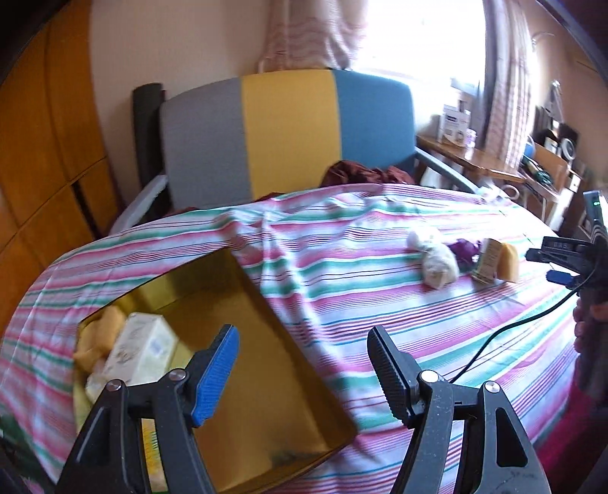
The distance from the camera to point (280, 223) is 431 mm.
In this photo, of point (256, 233) and point (203, 337), the one closer to the camera is point (203, 337).
From the camera's viewpoint, the closer of point (118, 313) and point (470, 209) is point (118, 313).
